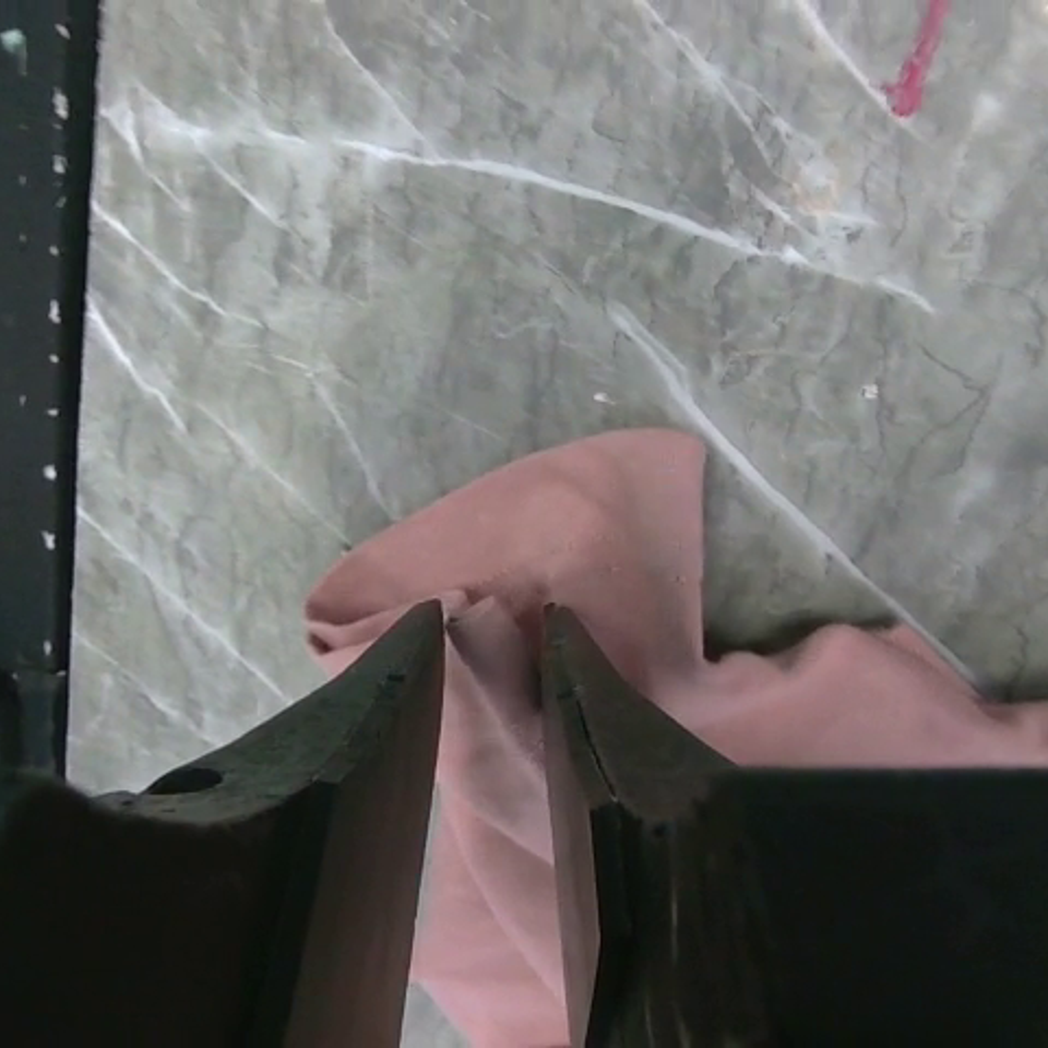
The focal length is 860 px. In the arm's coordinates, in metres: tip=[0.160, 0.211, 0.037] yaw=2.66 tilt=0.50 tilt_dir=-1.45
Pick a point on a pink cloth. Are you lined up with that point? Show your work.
Pink cloth: at (586, 525)
Going straight down, the gripper lands at: (501, 605)
Gap right in the image ≈ 0.013 m
Gap up in the image ≈ 0.014 m
Image right, in the arm's axes = (cos(yaw), sin(yaw)) = (cos(2.66), sin(2.66)) = (-0.886, 0.463)
Image up, in the arm's axes = (-sin(yaw), cos(yaw)) = (-0.463, -0.886)
Move = gap right × image right + gap up × image up = 0.013 × (-0.886, 0.463) + 0.014 × (-0.463, -0.886) = (-0.018, -0.006) m
New position = tip + move = (0.160, 0.211) + (-0.018, -0.006) = (0.142, 0.205) m
Distance to move = √((-0.018)² + (-0.006)²) = 0.019 m
Lined up (within 0.02 m)? 0.019 < 0.02, so yes
